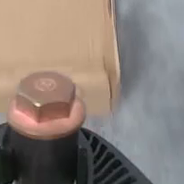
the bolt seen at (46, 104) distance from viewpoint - 0.101 m
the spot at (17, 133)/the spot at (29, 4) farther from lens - the spot at (29, 4)
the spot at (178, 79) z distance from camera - 0.320 m
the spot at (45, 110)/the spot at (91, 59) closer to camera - the spot at (45, 110)
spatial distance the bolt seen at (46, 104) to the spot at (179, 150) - 0.214 m
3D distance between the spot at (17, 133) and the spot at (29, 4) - 0.265 m
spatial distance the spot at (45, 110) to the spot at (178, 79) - 0.232 m
